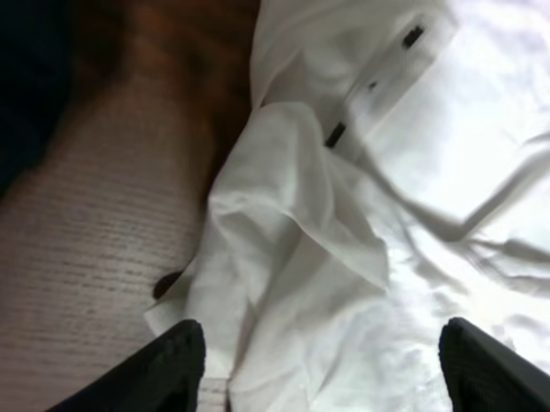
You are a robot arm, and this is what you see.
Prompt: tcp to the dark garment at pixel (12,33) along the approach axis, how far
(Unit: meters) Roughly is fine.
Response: 0.02 m

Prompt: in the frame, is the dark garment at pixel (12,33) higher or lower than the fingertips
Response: higher

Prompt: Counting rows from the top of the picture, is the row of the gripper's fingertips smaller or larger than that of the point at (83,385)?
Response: smaller

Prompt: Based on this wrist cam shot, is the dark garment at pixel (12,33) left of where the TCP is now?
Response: yes

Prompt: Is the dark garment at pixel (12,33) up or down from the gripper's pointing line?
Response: up

